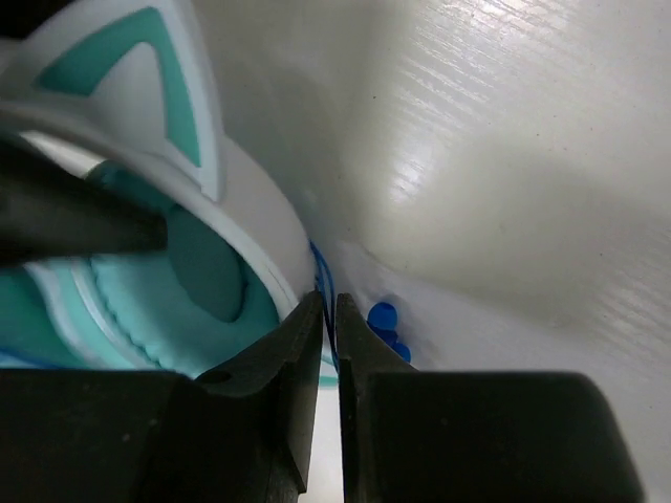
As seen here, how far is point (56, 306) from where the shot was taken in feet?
0.421

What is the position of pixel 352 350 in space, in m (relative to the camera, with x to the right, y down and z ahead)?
(0.002, 0.022, 0.090)

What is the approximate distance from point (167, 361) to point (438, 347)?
100 millimetres

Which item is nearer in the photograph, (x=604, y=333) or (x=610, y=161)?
(x=610, y=161)

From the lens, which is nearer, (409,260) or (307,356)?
(307,356)

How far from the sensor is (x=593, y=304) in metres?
0.126

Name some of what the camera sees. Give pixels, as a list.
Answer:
- cable [319,267]

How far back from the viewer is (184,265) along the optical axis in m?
0.135

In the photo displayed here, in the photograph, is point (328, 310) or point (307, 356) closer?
point (307, 356)

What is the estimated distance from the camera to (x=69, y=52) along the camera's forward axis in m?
0.086

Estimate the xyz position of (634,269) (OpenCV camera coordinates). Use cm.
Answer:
(8.3, 0.6, 11.6)

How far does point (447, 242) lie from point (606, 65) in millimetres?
67

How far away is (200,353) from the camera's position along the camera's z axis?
135 millimetres

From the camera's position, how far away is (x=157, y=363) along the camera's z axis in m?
0.132

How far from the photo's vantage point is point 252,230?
4.66 inches

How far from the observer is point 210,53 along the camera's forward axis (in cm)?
15.4

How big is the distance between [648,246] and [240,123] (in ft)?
0.469

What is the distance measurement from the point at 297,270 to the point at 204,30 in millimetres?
96
